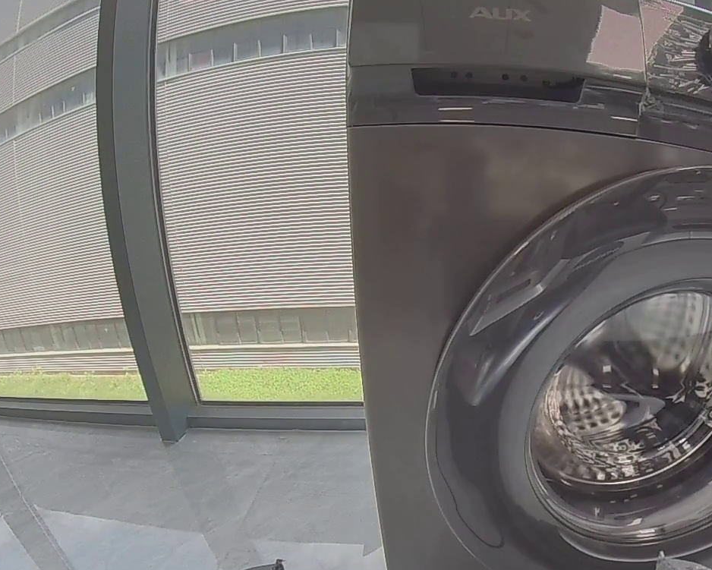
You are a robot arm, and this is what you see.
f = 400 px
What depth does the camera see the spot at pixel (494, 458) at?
0.302 m
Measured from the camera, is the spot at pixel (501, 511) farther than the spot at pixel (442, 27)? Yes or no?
Yes
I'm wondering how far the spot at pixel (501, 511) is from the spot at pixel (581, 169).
0.309 m
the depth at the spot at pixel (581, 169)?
0.258 m
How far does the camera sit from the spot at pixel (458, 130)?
0.276 m
